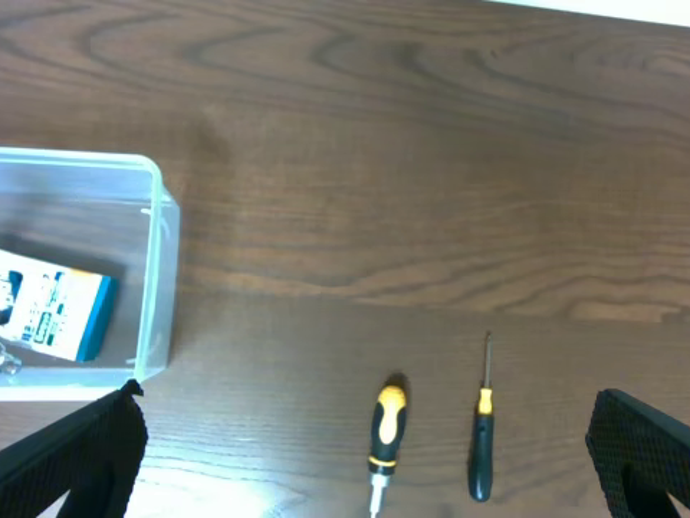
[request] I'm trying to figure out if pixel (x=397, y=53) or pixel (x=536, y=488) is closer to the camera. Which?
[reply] Pixel (x=536, y=488)
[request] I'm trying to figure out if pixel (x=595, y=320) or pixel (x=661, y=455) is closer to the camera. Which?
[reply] Pixel (x=661, y=455)
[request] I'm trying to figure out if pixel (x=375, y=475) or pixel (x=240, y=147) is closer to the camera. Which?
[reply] Pixel (x=375, y=475)
